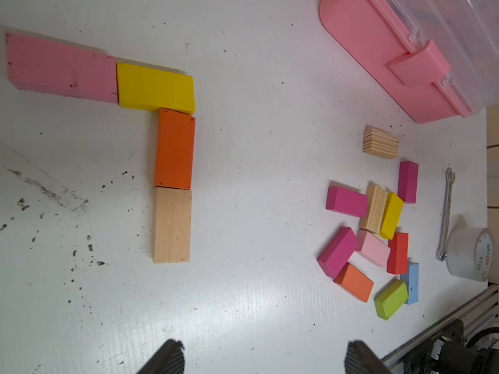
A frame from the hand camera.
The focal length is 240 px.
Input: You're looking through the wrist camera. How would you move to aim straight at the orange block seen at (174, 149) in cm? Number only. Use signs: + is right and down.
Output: (-7.7, -4.2)
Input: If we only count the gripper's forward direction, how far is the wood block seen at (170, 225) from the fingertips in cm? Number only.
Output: 11.6
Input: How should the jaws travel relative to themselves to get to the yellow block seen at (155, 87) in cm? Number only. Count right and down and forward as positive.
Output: (-8.9, -8.6, +15.6)
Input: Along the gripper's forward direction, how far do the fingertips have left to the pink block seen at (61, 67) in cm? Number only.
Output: 12.9
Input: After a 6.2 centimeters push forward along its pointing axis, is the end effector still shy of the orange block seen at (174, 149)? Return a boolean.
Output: true
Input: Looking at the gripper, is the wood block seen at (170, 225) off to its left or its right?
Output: left
